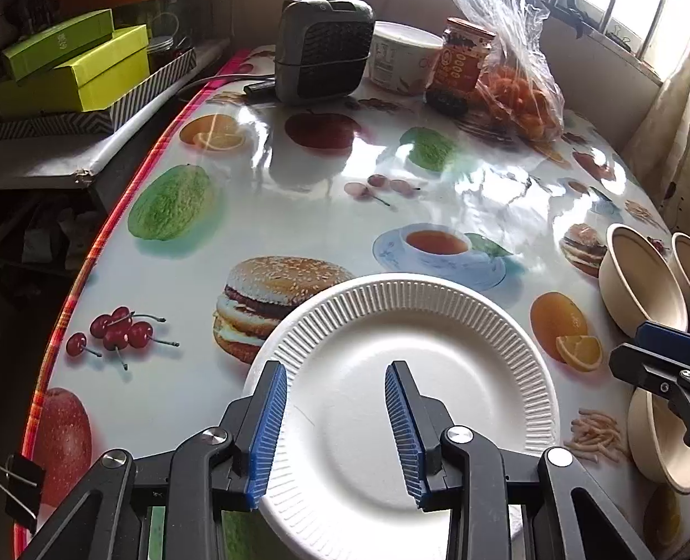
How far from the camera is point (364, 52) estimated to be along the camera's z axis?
33.7cm

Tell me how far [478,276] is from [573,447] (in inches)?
5.98

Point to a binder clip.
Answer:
(11,478)

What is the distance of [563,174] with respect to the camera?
387 mm

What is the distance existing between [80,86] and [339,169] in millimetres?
338

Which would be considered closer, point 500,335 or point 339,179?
point 500,335

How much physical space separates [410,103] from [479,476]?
460 mm

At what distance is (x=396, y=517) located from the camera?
140 mm

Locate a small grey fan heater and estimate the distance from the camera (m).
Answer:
(324, 51), 0.306 m

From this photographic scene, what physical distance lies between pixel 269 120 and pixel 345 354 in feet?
0.913

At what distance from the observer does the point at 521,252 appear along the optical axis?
0.276m

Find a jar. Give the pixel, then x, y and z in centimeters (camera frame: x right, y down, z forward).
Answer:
[463,62], at (15.2, -27.5, 35.0)

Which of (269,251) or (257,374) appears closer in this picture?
(257,374)

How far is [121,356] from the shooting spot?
0.580 ft

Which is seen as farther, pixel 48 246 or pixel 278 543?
pixel 48 246

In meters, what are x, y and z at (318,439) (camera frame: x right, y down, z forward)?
(-0.014, 0.084, 0.165)

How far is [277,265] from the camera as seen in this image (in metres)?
0.233

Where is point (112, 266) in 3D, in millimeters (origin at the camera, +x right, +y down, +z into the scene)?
(-172, -11, 212)

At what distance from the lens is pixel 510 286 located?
0.251 meters

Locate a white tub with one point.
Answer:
(402, 57)

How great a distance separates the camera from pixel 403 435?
89 millimetres
